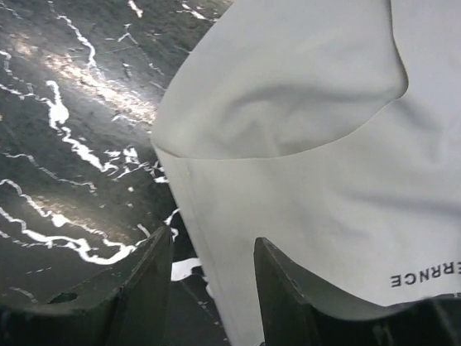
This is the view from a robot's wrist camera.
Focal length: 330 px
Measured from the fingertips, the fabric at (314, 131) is 8.0 cm away.
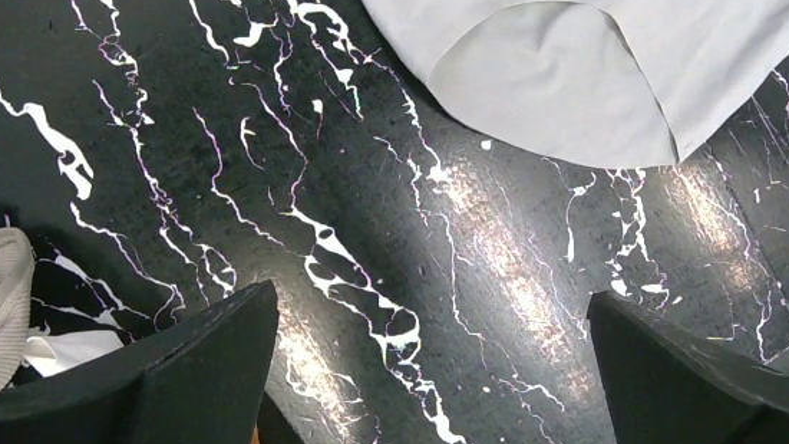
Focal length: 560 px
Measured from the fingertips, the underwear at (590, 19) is 21.9 cm away.
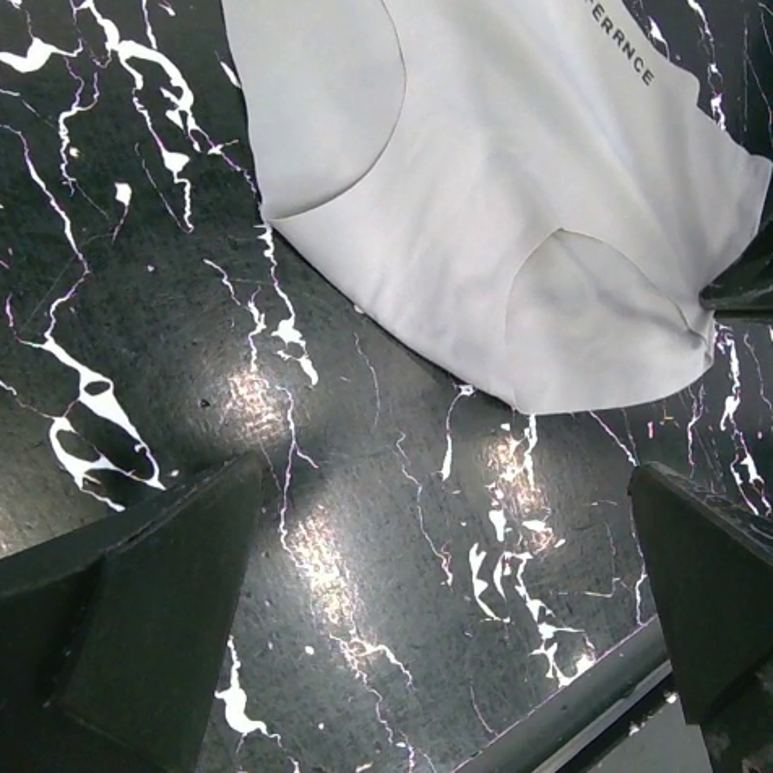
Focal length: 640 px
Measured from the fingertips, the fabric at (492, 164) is 17.8 cm away.
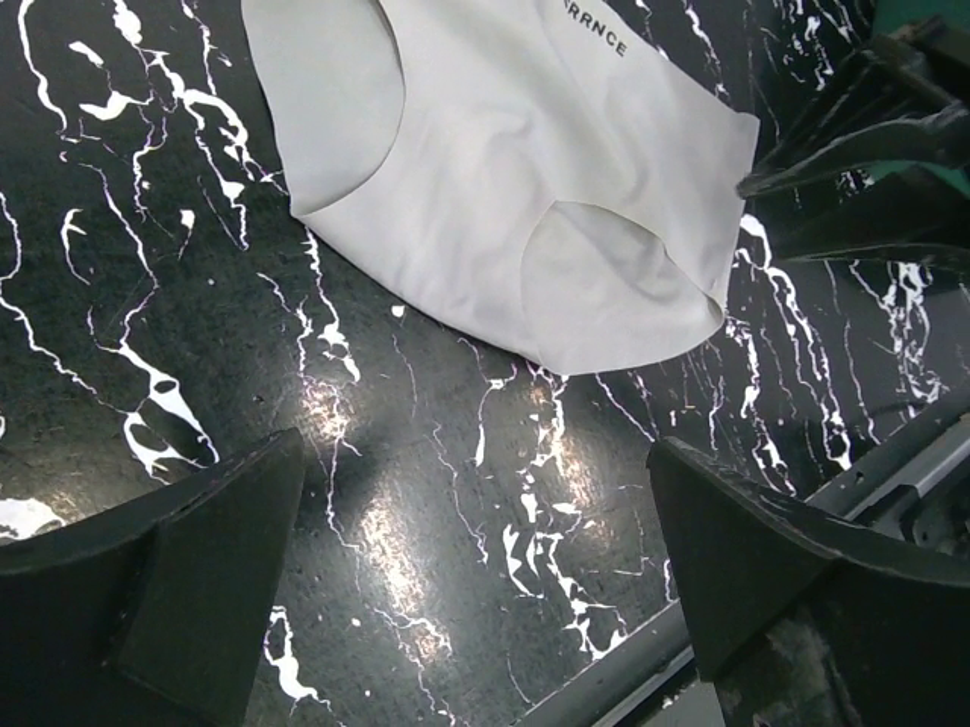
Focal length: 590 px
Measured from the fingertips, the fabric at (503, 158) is 18.8 cm away.
